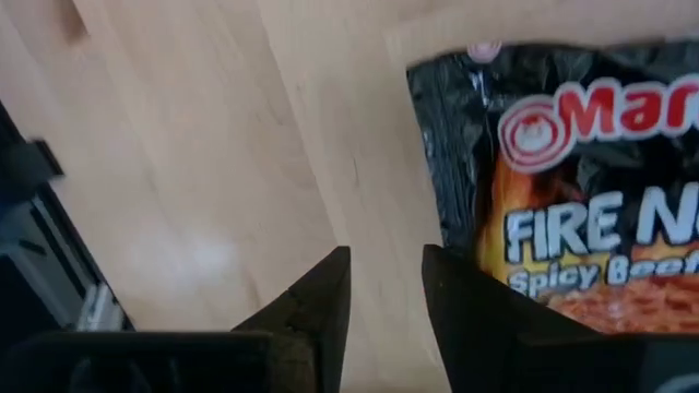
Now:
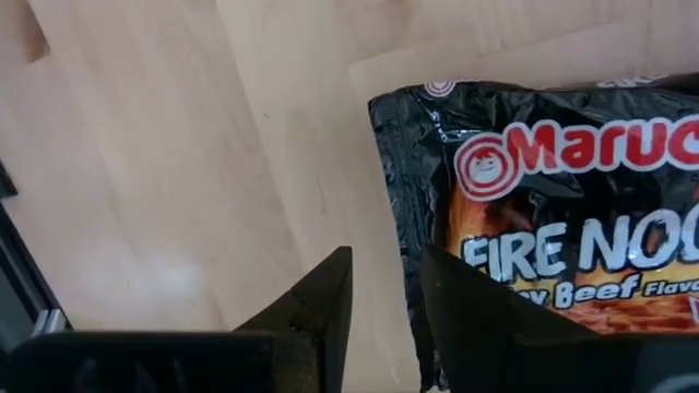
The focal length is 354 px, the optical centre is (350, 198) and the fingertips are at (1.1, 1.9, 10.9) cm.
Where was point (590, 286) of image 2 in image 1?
[648, 260]
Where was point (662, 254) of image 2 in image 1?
out of view
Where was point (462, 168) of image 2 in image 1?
[507, 137]
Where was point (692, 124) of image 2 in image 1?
out of view
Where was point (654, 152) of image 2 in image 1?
out of view
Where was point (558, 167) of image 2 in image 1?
[616, 132]
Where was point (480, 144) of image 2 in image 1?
[527, 110]
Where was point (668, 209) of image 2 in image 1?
out of view
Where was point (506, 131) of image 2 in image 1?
[557, 95]
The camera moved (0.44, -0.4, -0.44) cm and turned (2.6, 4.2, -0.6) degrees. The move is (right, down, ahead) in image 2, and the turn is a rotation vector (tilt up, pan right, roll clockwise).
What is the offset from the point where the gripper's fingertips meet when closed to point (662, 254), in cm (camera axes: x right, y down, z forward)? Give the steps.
Same point in image 1: out of view, so can't triangulate
Estimated depth ≈ 10.5 cm
Right of the camera ≈ 9.4 cm
Down from the camera ≈ 1.7 cm
Offset = (right, down, depth) − fingertips = (9.4, 1.7, 10.5) − (1.1, 1.9, 10.9) = (8.3, -0.2, -0.4) cm
Between the fingers? no
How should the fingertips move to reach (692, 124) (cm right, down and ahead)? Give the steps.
Same point in image 1: out of view, so can't triangulate
Estimated depth ≈ 9.7 cm
Right of the camera = (x − centre x) × depth / focal length = (692 − 350) × 9.7 / 354 = 9.4 cm
Down from the camera = (y − centre y) × depth / focal length = (124 − 198) × 9.7 / 354 = -2.0 cm
Offset = (right, down, depth) − fingertips = (9.4, -2.0, 9.7) − (1.1, 1.9, 10.9) = (8.3, -3.9, -1.2) cm
Between the fingers? no
